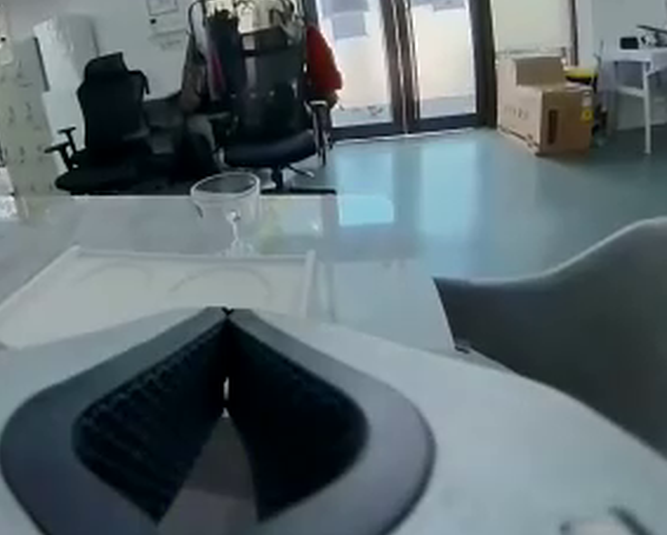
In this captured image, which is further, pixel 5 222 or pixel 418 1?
pixel 418 1

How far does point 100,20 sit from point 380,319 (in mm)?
3650

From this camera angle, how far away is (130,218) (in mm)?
561

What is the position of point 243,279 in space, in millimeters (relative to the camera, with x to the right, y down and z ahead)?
(-68, 11, 280)

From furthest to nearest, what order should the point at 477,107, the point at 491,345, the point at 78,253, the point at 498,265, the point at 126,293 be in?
the point at 477,107, the point at 498,265, the point at 491,345, the point at 78,253, the point at 126,293

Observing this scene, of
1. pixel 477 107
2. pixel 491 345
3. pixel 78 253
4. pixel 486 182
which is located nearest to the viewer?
pixel 78 253

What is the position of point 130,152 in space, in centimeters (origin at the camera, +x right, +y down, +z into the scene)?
(-122.7, -65.1, 185.6)

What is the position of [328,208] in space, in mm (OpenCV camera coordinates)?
(-6, -91, 570)

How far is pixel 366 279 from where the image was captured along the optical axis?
415 millimetres

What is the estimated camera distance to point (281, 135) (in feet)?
6.397

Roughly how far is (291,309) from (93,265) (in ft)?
0.638

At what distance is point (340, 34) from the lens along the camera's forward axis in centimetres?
272.4

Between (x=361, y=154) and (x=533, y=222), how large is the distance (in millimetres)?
1528

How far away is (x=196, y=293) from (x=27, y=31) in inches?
170.12

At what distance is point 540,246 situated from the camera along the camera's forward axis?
66.24 inches

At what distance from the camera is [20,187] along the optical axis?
2.882 meters

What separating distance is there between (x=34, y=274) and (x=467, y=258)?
163.6 cm

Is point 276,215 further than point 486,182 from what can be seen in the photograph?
No

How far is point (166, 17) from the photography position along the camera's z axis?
90.42 inches

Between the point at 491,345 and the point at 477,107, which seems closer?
the point at 491,345

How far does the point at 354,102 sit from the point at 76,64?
2.648 m

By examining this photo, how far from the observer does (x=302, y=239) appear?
49.9cm

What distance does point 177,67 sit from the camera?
255.2 centimetres
